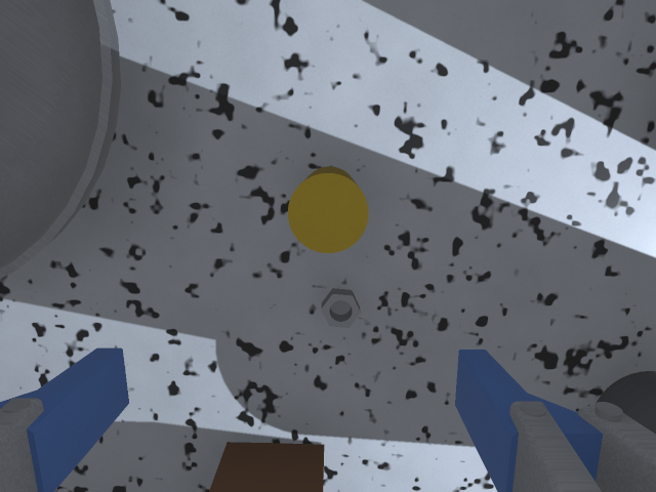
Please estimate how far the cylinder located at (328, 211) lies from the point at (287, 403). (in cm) 12.5 centimeters
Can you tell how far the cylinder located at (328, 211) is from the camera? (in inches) 5.0 inches
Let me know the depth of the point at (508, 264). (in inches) 7.6 inches
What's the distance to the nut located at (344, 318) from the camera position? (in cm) 19.4 centimeters
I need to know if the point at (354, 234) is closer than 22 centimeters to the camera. Yes
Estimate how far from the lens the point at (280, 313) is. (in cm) 20.0 centimeters
